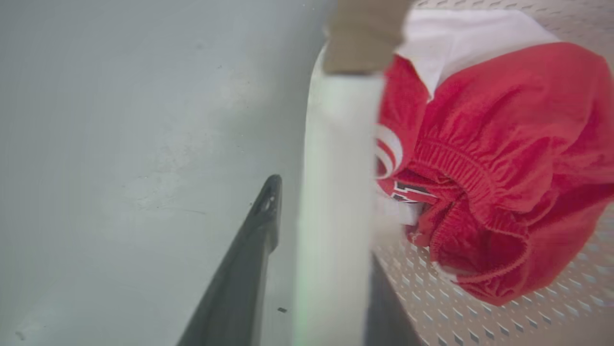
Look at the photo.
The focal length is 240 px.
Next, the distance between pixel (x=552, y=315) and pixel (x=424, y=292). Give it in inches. Roughly 4.4 in.
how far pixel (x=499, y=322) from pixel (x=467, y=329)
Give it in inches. Roughly 1.3 in.
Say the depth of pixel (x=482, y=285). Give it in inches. Roughly 7.9 in.
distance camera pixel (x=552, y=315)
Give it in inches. Roughly 7.5 in.
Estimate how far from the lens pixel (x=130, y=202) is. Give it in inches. Roughly 8.9 in.
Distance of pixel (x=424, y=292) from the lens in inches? Roughly 8.2 in.
